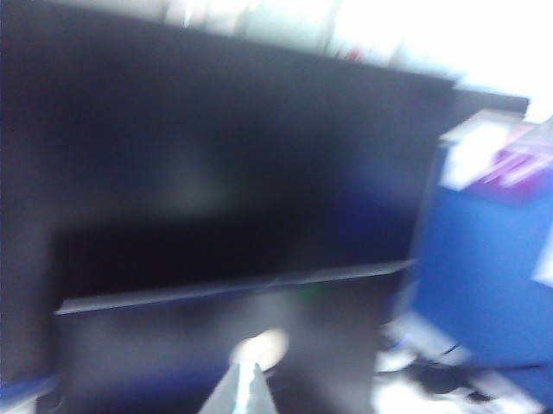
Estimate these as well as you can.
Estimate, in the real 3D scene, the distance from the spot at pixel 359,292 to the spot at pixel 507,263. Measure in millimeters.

405 millimeters.

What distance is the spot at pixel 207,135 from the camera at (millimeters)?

399 millimeters.

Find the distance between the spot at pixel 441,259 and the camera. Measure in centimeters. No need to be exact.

80 centimeters.

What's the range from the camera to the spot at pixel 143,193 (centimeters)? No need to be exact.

39 centimeters.

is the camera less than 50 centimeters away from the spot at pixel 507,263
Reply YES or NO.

NO.

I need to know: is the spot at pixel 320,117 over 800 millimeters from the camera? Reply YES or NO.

NO.

